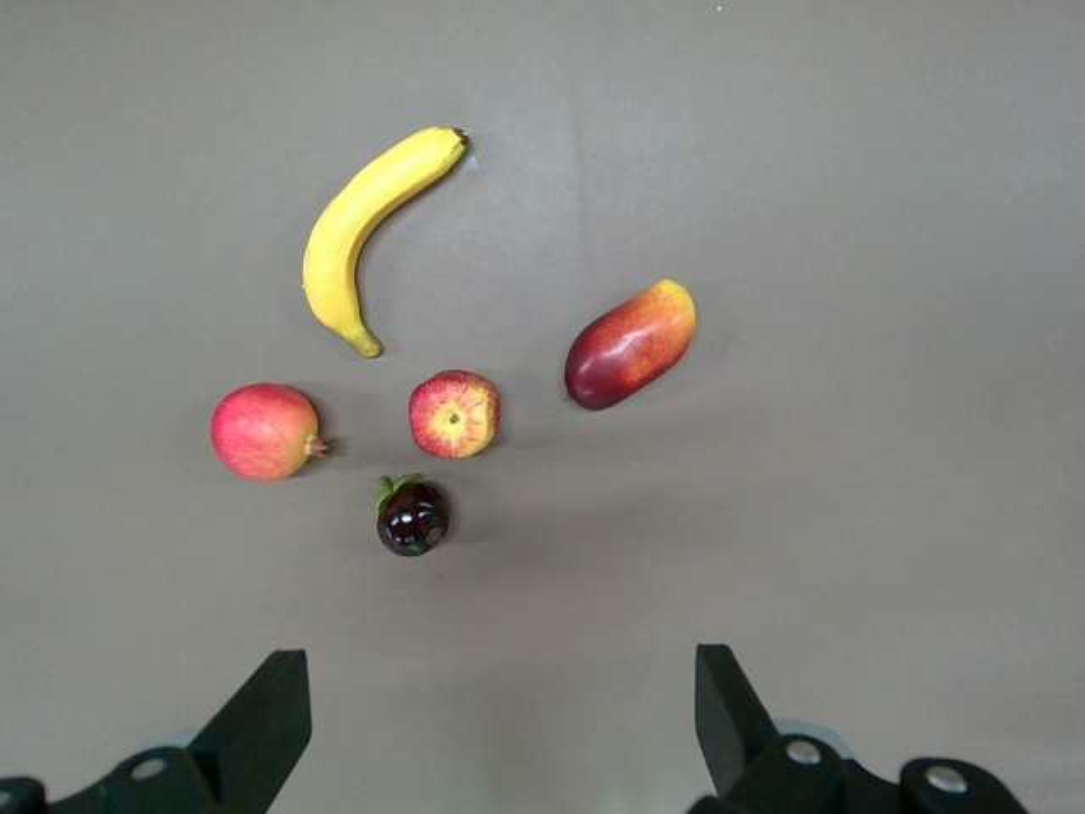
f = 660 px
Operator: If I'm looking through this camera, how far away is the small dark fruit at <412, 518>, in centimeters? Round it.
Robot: Roughly 52 cm from the viewpoint.
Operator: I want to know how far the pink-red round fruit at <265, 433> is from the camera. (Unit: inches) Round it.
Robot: 19 in or so.
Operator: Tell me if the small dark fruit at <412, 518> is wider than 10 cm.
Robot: No.
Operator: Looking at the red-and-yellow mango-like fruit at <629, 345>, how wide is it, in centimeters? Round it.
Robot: Maybe 6 cm.
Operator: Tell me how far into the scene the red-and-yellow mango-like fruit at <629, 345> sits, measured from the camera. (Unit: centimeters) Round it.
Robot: Roughly 49 cm.
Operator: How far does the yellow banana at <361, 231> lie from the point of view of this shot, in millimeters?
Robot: Roughly 495 mm from the viewpoint.
